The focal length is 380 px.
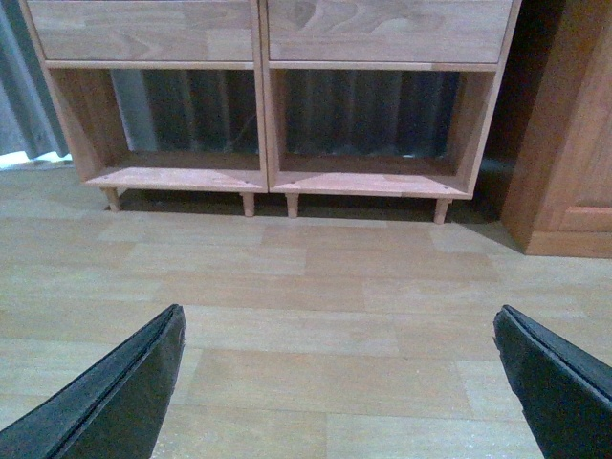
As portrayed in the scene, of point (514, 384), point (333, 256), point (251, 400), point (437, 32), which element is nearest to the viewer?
point (514, 384)

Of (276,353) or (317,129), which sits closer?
(276,353)

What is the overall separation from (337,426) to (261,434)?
124 millimetres

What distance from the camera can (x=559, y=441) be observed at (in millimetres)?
79

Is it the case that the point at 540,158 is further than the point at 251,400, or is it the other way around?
the point at 540,158

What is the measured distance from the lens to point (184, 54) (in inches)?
36.05

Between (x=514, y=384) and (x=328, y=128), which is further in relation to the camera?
(x=328, y=128)

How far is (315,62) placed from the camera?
91.1cm

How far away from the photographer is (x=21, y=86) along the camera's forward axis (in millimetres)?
1216

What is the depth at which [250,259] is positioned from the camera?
39.81 inches

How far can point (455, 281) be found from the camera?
0.935m

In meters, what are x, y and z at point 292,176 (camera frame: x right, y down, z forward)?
(-0.044, -0.179, 1.190)

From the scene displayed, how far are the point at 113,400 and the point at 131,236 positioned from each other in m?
1.131

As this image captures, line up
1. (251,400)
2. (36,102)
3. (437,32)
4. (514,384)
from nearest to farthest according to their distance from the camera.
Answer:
(514,384), (251,400), (437,32), (36,102)

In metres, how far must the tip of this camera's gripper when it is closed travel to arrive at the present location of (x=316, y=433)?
0.597

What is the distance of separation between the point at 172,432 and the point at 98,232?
71.4cm

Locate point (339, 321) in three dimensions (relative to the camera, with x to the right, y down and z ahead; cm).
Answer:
(7.3, 19.1, 82.7)

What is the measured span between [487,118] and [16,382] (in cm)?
118.4

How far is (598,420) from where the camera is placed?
0.229 ft

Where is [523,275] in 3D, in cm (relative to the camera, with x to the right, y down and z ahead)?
(54.6, 10.6, 95.0)

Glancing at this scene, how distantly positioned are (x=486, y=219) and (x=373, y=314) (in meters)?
0.566

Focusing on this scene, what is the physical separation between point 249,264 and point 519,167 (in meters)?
0.773

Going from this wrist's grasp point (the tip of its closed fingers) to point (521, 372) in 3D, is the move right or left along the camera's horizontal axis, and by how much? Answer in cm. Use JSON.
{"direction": "right", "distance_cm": 4.3}

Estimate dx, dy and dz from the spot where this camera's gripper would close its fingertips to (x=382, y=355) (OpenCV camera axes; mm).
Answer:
(142, 217, 649)

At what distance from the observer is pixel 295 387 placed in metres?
0.687

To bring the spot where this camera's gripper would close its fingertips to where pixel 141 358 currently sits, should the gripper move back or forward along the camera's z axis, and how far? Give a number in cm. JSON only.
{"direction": "back", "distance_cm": 2.3}

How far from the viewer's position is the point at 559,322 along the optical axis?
0.817 m
